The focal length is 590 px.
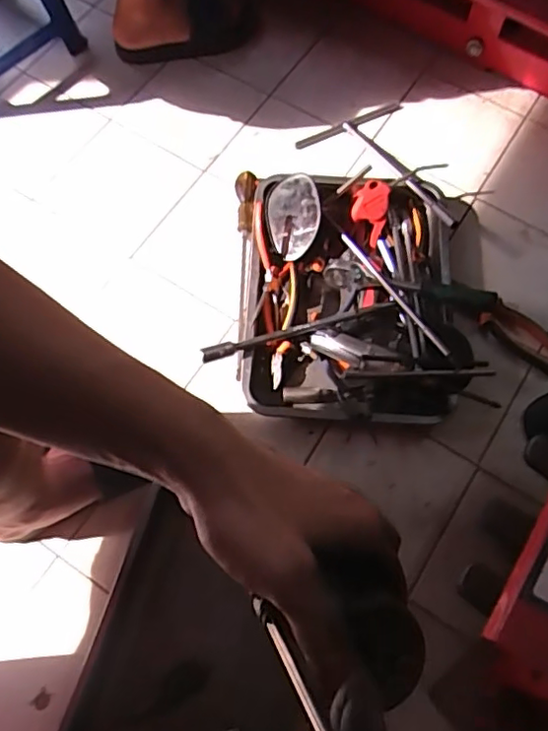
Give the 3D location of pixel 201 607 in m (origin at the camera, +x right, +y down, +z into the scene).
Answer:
(-0.090, 0.300, 0.729)

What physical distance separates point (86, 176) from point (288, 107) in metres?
0.38

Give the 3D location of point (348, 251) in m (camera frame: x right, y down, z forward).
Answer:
(0.113, -0.172, 0.890)

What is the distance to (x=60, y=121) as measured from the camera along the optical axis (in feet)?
3.40

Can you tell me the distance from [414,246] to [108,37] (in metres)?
0.70

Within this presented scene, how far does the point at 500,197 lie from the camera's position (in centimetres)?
98.9

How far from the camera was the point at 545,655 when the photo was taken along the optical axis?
1.584ft

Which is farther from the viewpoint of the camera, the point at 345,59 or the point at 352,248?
the point at 345,59

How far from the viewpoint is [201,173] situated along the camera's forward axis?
1.00m

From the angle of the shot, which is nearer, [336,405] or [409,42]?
[336,405]

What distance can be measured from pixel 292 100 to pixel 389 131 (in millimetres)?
185

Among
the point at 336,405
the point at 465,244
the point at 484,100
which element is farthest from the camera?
the point at 484,100

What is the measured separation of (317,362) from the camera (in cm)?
85.3

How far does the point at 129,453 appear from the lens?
0.26 metres

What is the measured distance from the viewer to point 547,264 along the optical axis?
3.070 ft

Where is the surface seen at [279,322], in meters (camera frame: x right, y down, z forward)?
(0.008, -0.064, 0.881)

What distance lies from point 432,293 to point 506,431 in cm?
22.2

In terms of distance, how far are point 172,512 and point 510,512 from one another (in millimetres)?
433

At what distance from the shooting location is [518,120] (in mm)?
1055

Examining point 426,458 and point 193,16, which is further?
point 193,16

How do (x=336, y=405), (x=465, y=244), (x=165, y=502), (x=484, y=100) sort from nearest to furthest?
(x=165, y=502) → (x=336, y=405) → (x=465, y=244) → (x=484, y=100)

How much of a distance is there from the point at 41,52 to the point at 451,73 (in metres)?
0.76

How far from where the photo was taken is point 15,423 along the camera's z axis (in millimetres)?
273
